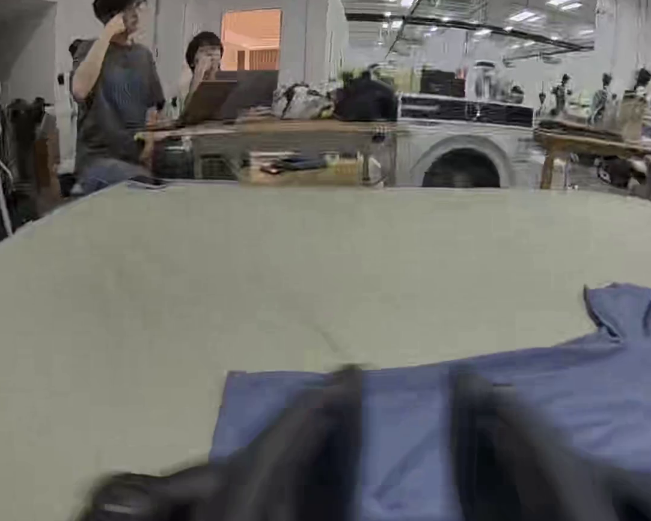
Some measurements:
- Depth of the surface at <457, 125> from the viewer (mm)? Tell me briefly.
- 1185 millimeters or so.
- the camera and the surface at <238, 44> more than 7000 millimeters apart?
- No.
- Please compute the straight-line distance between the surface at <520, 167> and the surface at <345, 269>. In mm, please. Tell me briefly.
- I'd say 1111 millimeters.
